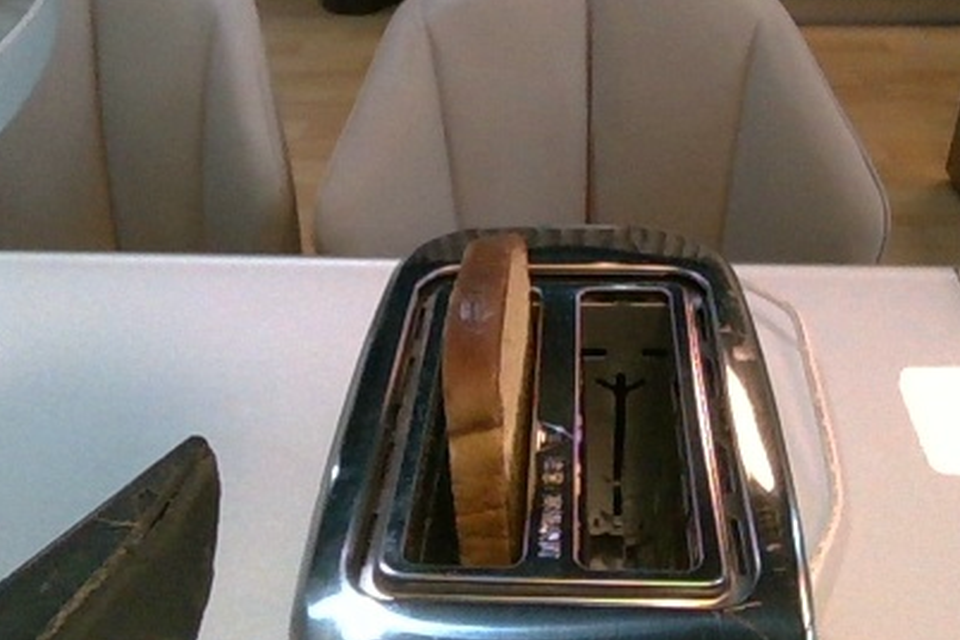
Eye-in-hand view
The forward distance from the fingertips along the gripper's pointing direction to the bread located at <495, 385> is 16.0 centimeters.
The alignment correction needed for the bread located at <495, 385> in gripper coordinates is 1.8 centimeters left and 11.0 centimeters down.
